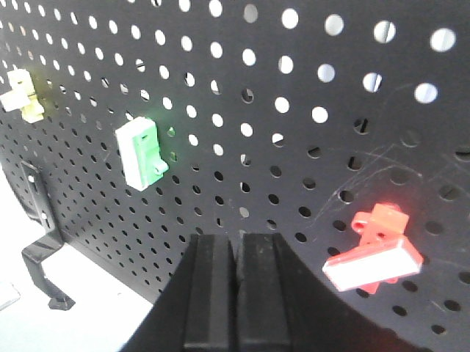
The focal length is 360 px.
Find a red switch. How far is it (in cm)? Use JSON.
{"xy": [385, 257], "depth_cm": 14.1}
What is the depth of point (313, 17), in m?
0.132
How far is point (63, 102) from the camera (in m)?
0.256
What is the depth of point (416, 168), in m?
0.138
